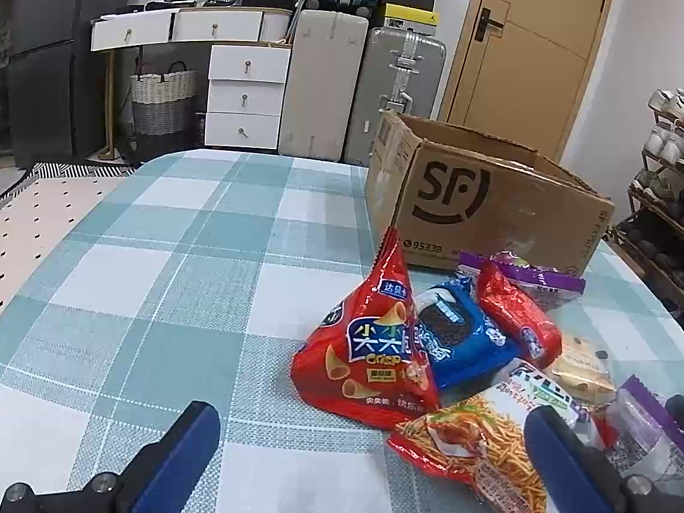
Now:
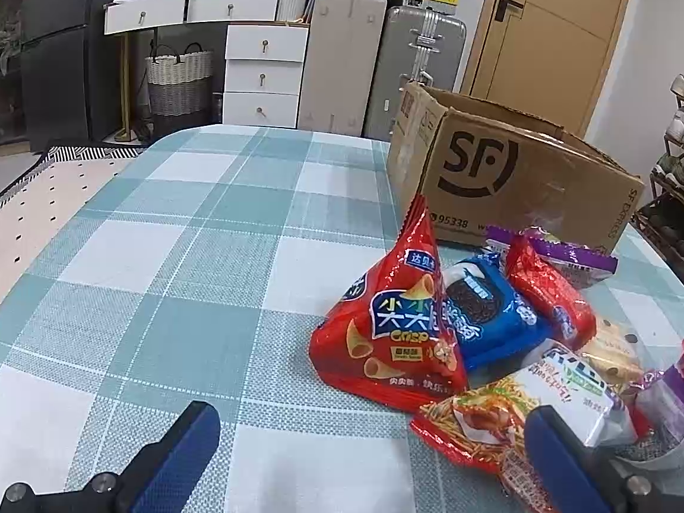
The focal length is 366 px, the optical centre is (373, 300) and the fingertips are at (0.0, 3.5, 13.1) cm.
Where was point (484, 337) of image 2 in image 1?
[455, 358]
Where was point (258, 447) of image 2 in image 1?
[245, 462]
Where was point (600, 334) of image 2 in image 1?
[569, 352]
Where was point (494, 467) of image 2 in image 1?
[468, 478]
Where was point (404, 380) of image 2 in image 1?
[380, 400]
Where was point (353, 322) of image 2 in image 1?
[331, 347]
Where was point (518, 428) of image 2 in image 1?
[488, 441]
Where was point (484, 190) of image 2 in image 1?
[456, 217]
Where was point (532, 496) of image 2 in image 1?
[505, 503]
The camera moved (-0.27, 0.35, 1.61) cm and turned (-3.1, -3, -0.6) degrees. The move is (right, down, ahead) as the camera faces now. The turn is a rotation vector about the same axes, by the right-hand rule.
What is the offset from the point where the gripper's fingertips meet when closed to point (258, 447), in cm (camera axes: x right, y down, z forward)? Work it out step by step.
In image 1: (245, 462)
Lens distortion: too large to triangulate
Depth by eye ≈ 17.5 cm
Right of the camera ≈ -6.1 cm
Down from the camera ≈ 7.8 cm
From the fingertips = (right, down, depth) - fingertips = (-6.1, 7.8, 17.5) - (0.0, 3.5, 13.1) = (-6.1, 4.3, 4.4) cm
Would closing now pinch that exact spot? no
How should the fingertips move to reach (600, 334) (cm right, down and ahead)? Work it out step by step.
In image 1: (569, 352)
Lens distortion: too large to triangulate
Depth by eye ≈ 27.0 cm
Right of the camera ≈ 19.5 cm
Down from the camera ≈ 3.0 cm
From the fingertips = (right, down, depth) - fingertips = (19.5, 3.0, 27.0) - (0.0, 3.5, 13.1) = (19.5, -0.5, 13.9) cm
Would closing now pinch that exact spot? no
